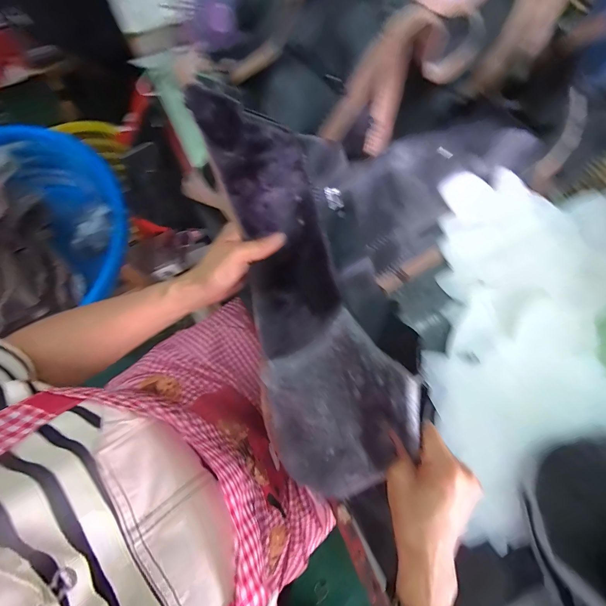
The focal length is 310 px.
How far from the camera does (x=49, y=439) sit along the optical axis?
0.621 feet

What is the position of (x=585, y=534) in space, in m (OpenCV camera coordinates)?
(0.271, 0.222, 0.295)

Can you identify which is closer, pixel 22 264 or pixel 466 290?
pixel 466 290

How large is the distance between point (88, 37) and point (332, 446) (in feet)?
3.92

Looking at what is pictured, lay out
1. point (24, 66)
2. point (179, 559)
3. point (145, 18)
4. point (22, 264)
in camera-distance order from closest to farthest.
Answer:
point (179, 559), point (145, 18), point (22, 264), point (24, 66)

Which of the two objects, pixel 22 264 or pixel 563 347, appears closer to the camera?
pixel 563 347

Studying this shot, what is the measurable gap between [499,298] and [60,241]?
87.6 cm

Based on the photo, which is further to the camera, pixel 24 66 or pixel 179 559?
pixel 24 66

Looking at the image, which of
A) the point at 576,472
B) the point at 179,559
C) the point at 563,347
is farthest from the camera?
the point at 563,347

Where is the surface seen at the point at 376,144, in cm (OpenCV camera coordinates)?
(8.2, -17.8, 34.5)

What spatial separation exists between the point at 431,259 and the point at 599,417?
0.25 m

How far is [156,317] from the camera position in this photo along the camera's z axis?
1.078 ft

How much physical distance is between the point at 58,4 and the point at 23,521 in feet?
3.73

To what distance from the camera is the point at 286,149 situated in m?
0.28

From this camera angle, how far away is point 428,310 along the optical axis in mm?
400

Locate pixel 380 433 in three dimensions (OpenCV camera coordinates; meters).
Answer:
(0.080, 0.135, 0.318)

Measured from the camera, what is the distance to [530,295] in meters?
0.42

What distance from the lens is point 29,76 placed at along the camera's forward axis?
1.26m

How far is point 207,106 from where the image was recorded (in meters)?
0.27

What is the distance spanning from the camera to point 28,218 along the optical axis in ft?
2.30

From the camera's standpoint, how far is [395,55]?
0.901ft

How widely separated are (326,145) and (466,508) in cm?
33.8

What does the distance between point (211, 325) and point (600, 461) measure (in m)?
0.51
